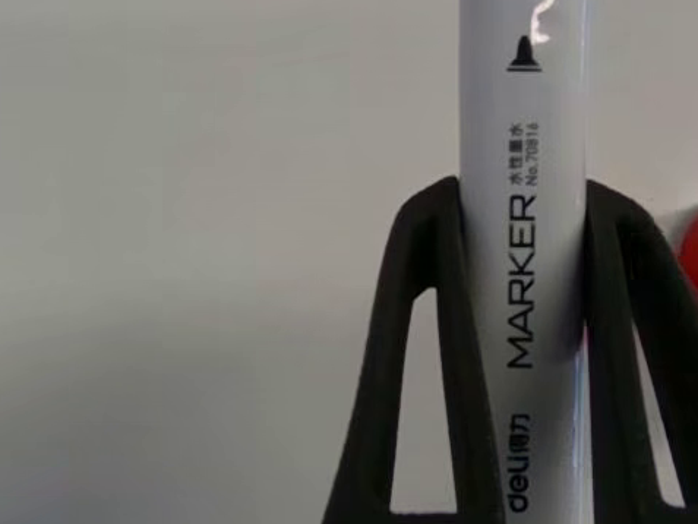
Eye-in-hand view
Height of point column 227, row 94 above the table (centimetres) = 0.0
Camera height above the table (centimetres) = 20.1
